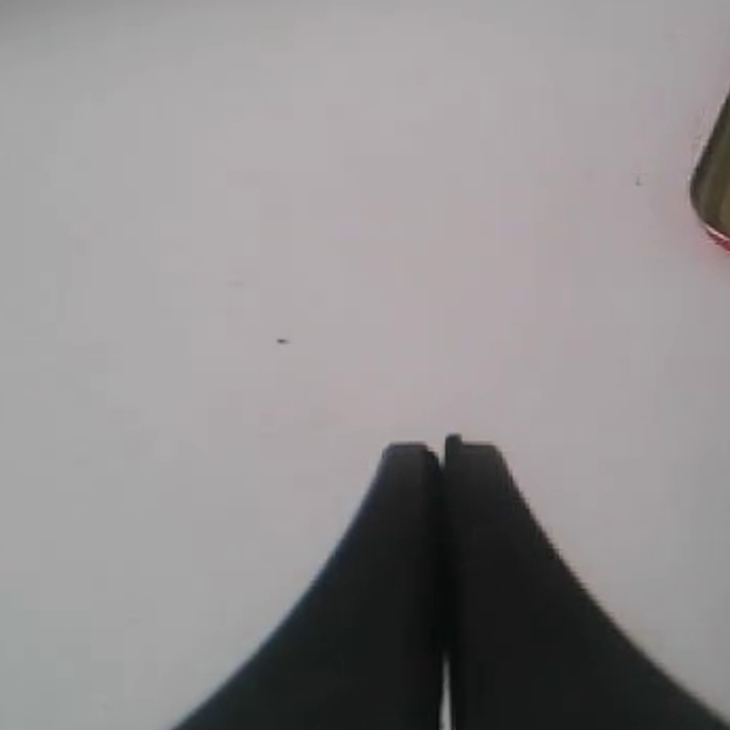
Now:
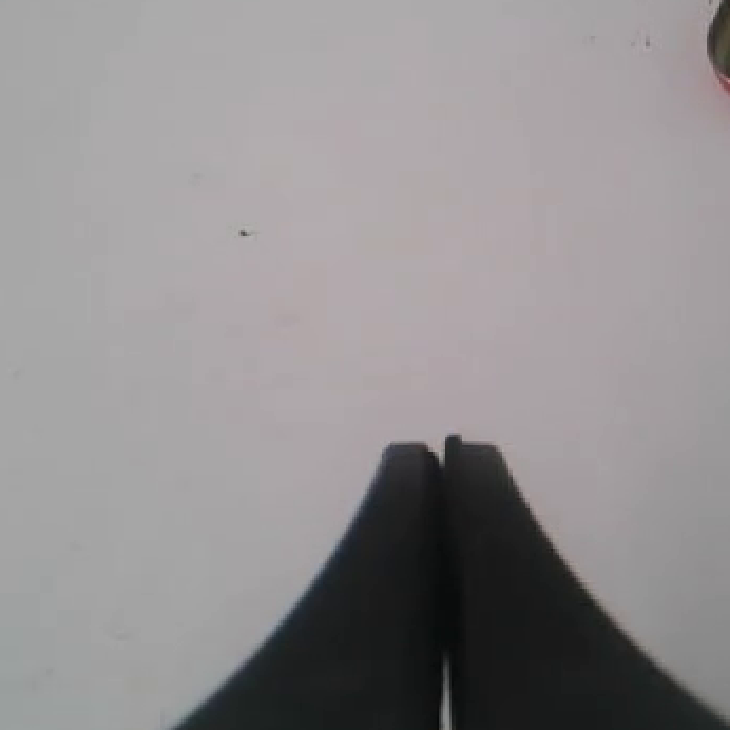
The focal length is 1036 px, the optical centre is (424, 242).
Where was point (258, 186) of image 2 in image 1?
[287, 302]
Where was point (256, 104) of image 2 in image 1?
[285, 223]
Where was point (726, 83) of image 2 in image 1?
[705, 227]
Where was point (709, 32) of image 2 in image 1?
[693, 177]
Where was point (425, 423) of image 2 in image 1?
hidden
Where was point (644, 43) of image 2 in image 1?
[634, 183]
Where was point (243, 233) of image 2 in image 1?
[273, 346]
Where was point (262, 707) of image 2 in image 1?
on the gripper
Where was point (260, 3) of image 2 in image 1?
[290, 125]
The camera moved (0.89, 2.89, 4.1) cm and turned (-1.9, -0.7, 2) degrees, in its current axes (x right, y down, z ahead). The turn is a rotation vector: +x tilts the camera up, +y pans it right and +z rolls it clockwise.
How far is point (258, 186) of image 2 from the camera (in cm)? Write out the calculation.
Match in image 1: (287, 302)
Lens distortion: small
Without the rotation = (287, 302) rotated by (1.9, 0.7, -2) degrees = (302, 272)
Parallax in y = 272 - 186 = 86 px
Pixels from centre = 272 - 242 = 30 px
Depth = (focal length × move down - pixels from centre × move ahead) / parallax = (1036 × 2.89 - 30 × 4.1) / 86 = (2994.04 - 123) / 86 = 2871.04 / 86 = 33.4 cm
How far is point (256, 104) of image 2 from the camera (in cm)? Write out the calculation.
Match in image 1: (285, 223)
Lens distortion: small
Without the rotation = (285, 223) rotated by (1.9, 0.7, -2) degrees = (297, 193)
Parallax in y = 193 - 104 = 89 px
Pixels from centre = 193 - 242 = -49 px
Depth = (focal length × move down - pixels from centre × move ahead) / parallax = (1036 × 2.89 - (-49) × 4.1) / 89 = (2994.04 - (-200.9)) / 89 = 3194.94 / 89 = 35.9 cm
